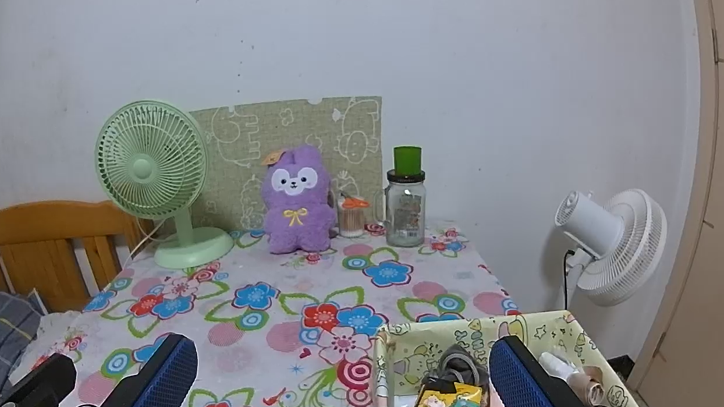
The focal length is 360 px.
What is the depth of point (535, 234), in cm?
83.6
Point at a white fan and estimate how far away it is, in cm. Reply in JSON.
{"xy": [621, 235], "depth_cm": 61.5}
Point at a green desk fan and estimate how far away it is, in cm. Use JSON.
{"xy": [149, 146], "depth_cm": 51.7}
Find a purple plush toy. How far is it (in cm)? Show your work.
Position in the image: (294, 191)
Opposite edges: (264, 200), (328, 197)
Size in pixels = sqrt((328 - 264)^2 + (200 - 197)^2) = 64 px
Physical size ≈ 12.6 cm
Distance = focal length * physical size / size in pixels = 360 * 12.6 / 64 = 70.9 cm
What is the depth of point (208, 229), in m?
0.76
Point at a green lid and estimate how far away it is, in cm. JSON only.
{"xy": [408, 156], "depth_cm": 62.7}
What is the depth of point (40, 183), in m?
0.74
